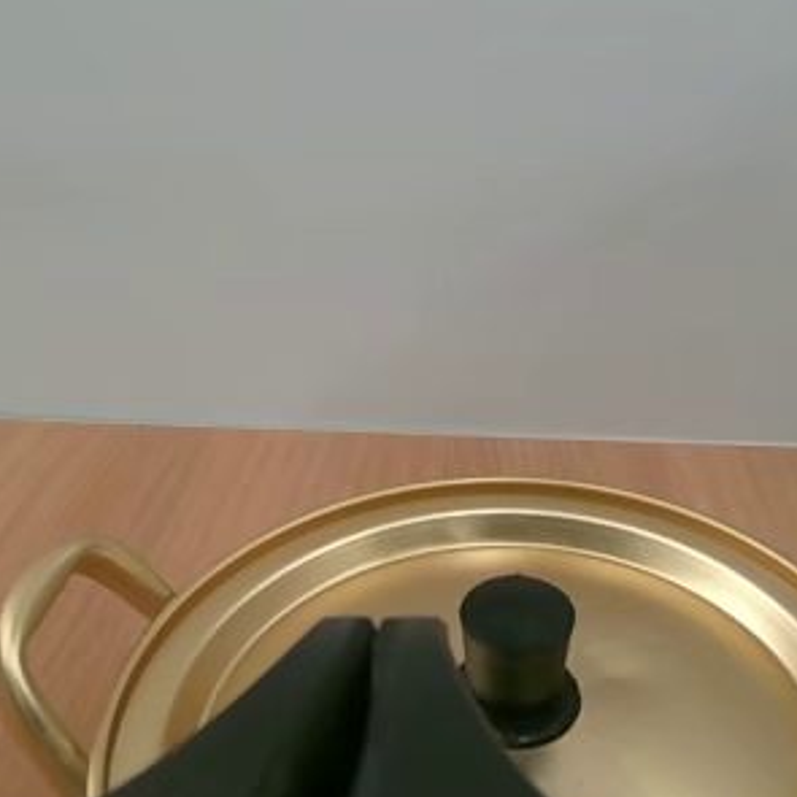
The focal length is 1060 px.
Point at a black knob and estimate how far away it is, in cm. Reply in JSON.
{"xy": [520, 620], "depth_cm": 20.4}
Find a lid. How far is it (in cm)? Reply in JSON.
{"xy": [741, 755], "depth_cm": 21.2}
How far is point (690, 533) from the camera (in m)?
0.271
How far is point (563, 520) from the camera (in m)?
0.277
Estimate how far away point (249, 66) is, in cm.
37.3
